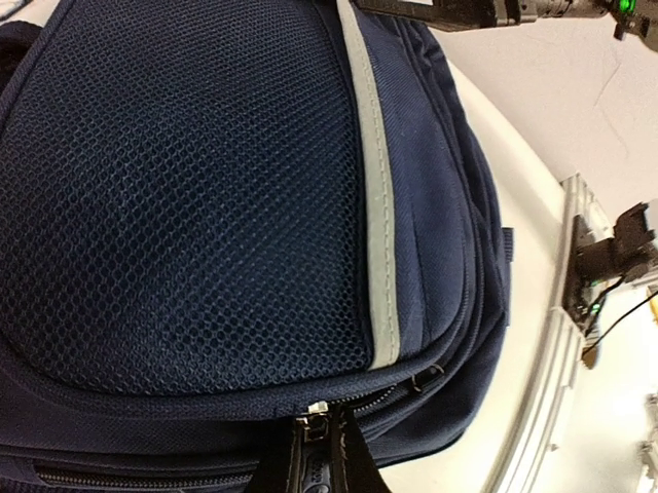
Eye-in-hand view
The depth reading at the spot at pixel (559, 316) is 15.3 inches.
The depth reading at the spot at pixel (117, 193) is 3.5 inches.
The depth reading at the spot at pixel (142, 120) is 4.0 inches.
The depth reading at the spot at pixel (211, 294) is 3.6 inches.
